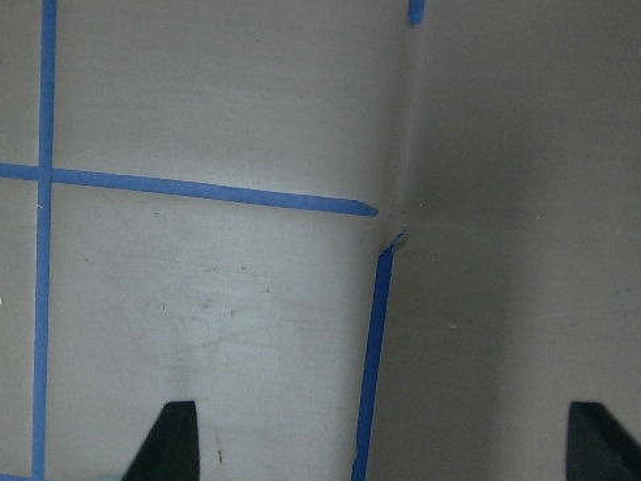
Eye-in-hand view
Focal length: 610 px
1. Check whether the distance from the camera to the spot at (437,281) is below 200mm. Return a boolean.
false
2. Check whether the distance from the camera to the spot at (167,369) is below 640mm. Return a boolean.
true
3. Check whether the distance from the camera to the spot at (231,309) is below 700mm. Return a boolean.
true
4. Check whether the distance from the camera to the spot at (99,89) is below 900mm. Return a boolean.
true
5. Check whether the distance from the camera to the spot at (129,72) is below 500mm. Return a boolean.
true
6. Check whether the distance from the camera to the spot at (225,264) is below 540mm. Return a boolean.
true
